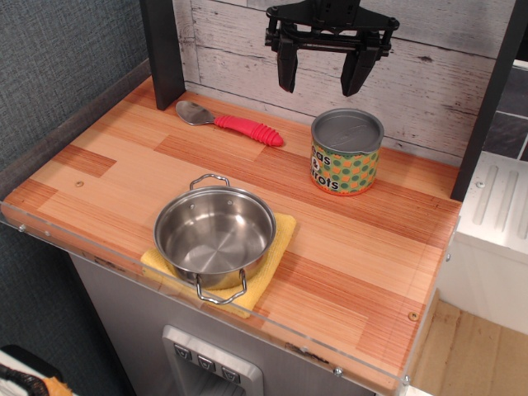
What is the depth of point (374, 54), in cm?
39.4
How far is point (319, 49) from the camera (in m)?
0.40
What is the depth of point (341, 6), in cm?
36.5
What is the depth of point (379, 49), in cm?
39.2
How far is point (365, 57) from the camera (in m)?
0.40
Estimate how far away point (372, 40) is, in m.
0.40
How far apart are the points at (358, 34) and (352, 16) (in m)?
0.04
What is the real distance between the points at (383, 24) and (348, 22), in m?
0.03
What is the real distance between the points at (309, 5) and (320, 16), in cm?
2.6
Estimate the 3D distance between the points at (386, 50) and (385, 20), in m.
0.02
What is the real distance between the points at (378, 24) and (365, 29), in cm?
1.2
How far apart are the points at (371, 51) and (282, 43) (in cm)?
7.0
